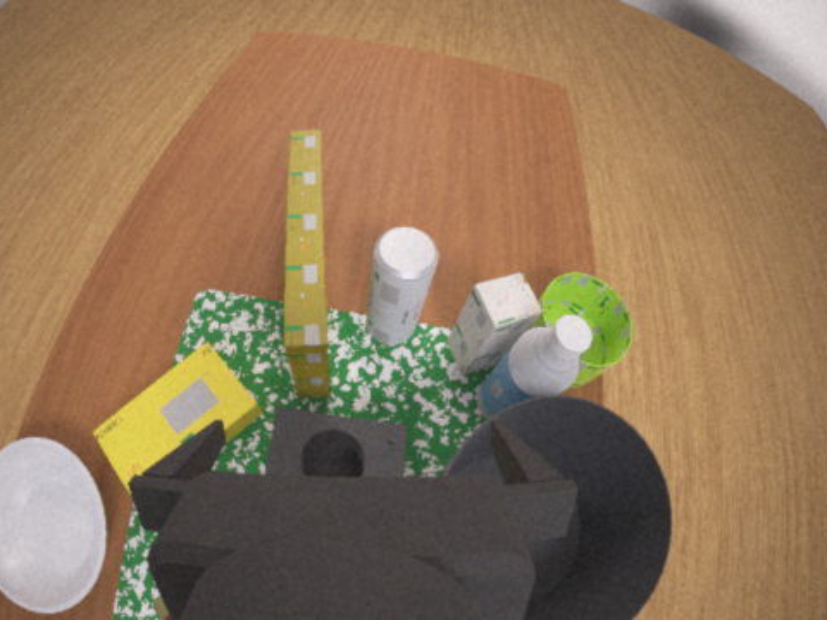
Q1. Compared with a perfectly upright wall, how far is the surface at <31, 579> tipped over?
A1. 45 degrees.

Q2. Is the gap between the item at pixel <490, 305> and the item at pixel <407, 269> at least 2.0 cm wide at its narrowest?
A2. Yes.

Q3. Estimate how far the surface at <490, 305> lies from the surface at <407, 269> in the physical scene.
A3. 7.7 cm.

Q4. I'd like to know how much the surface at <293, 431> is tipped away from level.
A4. 0 degrees.

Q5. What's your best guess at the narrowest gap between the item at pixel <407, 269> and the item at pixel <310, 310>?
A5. 4.1 cm.

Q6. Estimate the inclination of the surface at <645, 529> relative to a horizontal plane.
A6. 84 degrees.

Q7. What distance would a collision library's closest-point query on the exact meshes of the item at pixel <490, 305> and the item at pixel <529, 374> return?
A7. 1.0 cm.

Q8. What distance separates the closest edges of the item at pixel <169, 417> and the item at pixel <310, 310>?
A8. 3.8 cm.

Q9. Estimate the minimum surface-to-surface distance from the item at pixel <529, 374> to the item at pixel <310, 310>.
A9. 14.7 cm.

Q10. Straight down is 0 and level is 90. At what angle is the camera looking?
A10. 30 degrees.

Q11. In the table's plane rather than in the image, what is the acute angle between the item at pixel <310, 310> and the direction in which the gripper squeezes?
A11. 85 degrees.

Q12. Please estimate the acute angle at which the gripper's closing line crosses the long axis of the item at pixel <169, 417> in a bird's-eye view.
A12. 44 degrees.

